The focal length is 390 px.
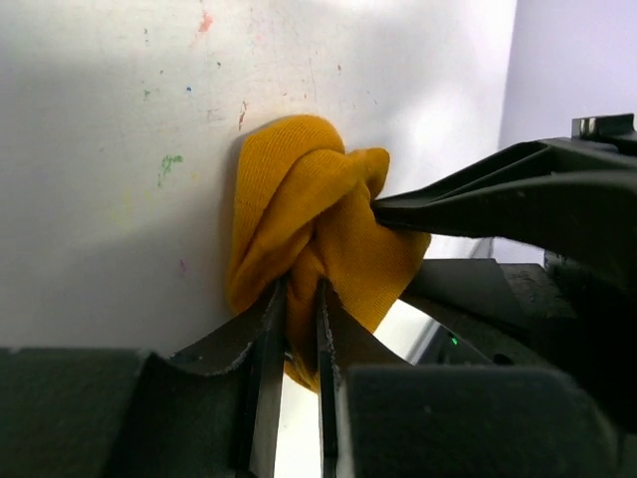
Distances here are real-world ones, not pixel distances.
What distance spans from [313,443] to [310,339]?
0.342 ft

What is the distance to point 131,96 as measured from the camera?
0.302 feet

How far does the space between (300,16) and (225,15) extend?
3.7 centimetres

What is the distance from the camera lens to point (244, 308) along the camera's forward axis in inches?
5.20

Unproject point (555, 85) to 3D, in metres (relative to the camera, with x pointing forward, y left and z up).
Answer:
(0.496, -0.308, 0.201)

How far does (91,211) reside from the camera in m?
0.089

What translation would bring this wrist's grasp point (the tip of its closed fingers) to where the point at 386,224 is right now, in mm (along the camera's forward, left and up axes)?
(4, -33, 24)

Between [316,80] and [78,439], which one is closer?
[78,439]

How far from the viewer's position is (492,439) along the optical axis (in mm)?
30

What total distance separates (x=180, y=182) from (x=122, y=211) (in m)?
0.019

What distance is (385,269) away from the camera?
150 mm

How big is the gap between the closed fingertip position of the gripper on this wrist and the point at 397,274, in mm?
38

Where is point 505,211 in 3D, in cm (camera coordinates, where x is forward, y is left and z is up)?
(10.8, -5.3, 0.8)

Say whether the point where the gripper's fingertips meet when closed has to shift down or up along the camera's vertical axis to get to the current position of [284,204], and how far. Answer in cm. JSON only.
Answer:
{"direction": "up", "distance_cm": 2.9}

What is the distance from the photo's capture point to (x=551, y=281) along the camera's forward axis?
14.7 centimetres

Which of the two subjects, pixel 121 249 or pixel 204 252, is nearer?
pixel 121 249

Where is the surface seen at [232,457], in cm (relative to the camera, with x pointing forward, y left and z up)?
(7.4, 1.6, -4.1)

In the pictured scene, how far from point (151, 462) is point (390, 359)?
4.8cm

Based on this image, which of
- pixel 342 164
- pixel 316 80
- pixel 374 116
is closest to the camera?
pixel 342 164

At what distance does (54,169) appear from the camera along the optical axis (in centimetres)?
8.1

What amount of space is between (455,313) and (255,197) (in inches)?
3.13

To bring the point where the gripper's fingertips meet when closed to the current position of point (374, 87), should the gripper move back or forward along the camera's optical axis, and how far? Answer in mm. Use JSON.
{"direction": "forward", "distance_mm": 46}

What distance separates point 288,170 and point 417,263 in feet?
0.218

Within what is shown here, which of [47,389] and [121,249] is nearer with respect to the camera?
[47,389]

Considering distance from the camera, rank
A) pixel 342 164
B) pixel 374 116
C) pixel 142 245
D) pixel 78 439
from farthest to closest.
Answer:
pixel 374 116 > pixel 342 164 > pixel 142 245 > pixel 78 439

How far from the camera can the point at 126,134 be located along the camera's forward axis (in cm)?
9.3

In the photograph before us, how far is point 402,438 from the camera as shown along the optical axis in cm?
3.0
